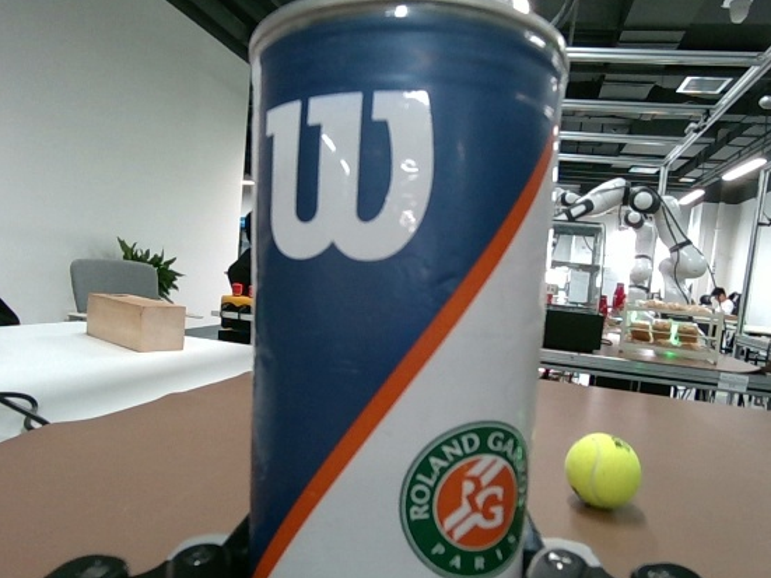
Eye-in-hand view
Question: Wider than 100 millimeters? I mean the loose ball at [602, 468].
Answer: no

Question: At what distance from the camera does the loose ball at [602, 468] appear? No need to be exact. Answer in a sentence.
Answer: The loose ball at [602, 468] sits about 480 millimeters away.

